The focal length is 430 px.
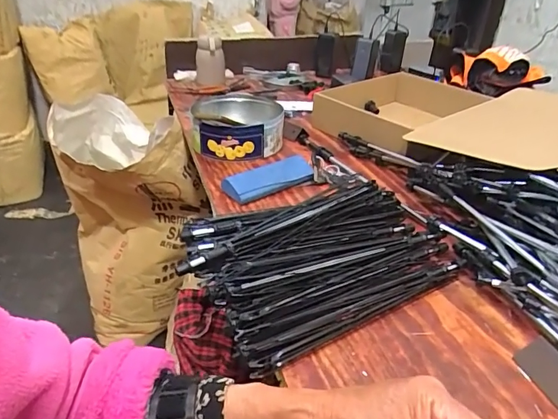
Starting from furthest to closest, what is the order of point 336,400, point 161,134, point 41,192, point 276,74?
1. point 41,192
2. point 276,74
3. point 161,134
4. point 336,400

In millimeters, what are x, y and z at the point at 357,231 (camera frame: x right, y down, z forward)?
(115, 31, 627)

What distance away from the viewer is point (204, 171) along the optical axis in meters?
0.85

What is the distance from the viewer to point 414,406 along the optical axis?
10.86 inches

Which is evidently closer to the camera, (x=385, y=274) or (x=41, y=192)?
(x=385, y=274)

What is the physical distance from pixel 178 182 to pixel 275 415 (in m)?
0.87

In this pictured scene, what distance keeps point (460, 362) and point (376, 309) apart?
104mm

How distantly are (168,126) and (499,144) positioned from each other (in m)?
0.79

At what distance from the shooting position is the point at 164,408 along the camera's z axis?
0.32m

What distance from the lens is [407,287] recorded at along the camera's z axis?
54.7cm

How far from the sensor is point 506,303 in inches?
21.31

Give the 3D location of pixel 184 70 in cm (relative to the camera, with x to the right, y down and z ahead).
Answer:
(-31.5, -46.2, 143.3)

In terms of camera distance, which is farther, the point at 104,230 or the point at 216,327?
the point at 104,230

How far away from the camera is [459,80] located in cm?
119.8

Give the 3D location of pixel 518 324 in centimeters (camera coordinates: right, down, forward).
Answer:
(28.7, 13.7, 51.8)

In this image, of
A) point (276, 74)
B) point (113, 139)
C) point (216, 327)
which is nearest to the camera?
point (216, 327)

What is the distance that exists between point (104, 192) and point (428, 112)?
0.96 metres

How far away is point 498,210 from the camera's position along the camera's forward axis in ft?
2.20

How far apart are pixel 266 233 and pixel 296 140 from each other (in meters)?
0.44

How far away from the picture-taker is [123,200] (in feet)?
4.21

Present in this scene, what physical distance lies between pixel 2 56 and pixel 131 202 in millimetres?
1523

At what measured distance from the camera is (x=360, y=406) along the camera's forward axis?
283 mm

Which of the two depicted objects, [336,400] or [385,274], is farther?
[385,274]
